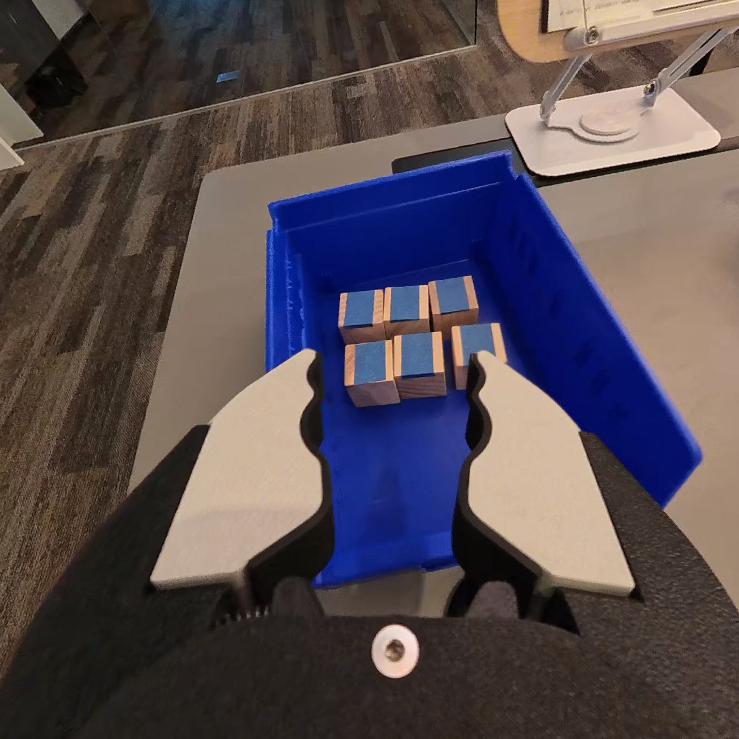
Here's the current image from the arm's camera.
real distance the blue bin @ [563, 315] to the spot at pixel [318, 143] (millimeters): 2146
3D dist the spot at pixel [175, 461] to the spot at pixel [288, 12] (millimeters): 4371
range to the blue bin @ [563, 315] (millimeters): 270
est. distance the spot at pixel [426, 322] to the spot at pixel [349, 271] (millimeters): 116
the spot at pixel [505, 425] depth (millimeters): 91
